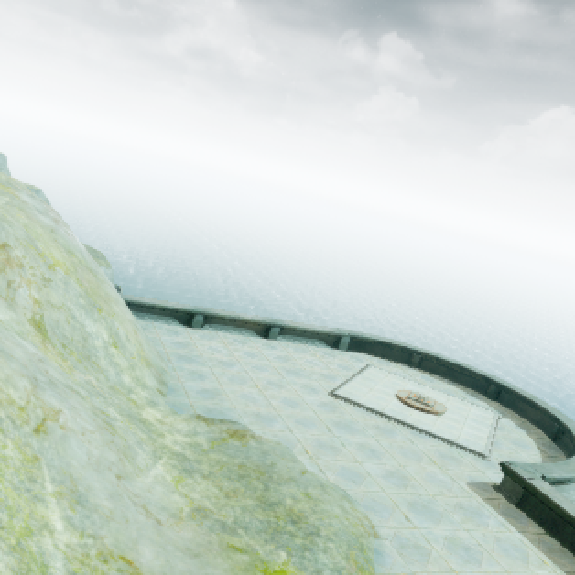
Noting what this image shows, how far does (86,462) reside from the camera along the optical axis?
10.4 m

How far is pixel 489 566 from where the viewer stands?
13.8 metres

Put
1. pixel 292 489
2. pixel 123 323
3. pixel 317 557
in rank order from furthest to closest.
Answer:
1. pixel 123 323
2. pixel 292 489
3. pixel 317 557

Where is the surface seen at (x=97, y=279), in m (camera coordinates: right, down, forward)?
(-6.47, -0.25, 19.15)

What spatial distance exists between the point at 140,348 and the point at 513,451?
13675 mm

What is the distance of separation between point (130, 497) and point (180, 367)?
10.0 m

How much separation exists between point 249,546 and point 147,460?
283cm

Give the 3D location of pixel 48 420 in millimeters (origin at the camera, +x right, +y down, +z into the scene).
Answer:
(-4430, 2458, 10241)

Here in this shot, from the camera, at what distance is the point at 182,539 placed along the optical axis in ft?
33.9

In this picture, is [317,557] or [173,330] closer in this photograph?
[317,557]

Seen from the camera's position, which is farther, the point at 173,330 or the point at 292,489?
the point at 173,330

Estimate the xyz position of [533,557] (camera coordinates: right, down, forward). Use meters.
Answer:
(5.88, 6.62, 14.82)

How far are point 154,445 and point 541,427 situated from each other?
18.0 meters

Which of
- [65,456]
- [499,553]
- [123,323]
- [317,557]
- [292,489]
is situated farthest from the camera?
[123,323]

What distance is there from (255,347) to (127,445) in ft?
44.5

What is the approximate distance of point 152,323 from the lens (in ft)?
80.9

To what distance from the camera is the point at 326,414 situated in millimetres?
20063

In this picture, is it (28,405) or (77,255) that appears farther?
(77,255)

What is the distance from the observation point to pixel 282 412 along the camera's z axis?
19122 mm

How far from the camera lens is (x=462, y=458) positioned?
1967cm

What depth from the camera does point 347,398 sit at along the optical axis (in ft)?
71.8

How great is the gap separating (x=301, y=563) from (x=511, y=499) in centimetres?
911

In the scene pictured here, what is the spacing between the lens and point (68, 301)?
16328 mm
